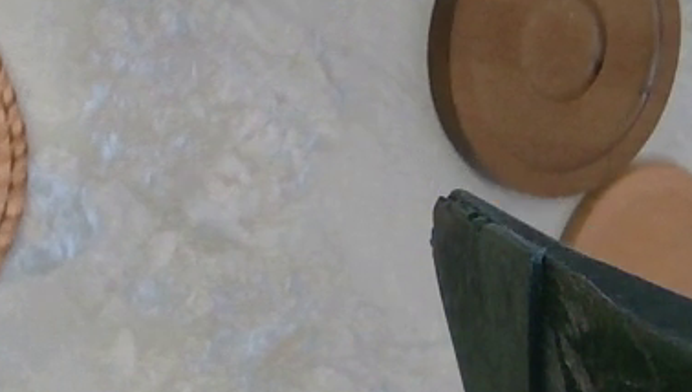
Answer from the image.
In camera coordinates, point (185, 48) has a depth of 22.5 centimetres.
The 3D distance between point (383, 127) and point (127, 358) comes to 11.0 centimetres.
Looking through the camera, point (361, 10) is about 25.5 centimetres away.
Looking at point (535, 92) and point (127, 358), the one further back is point (535, 92).
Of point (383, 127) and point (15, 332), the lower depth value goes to point (15, 332).
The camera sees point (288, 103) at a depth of 24.8 centimetres.
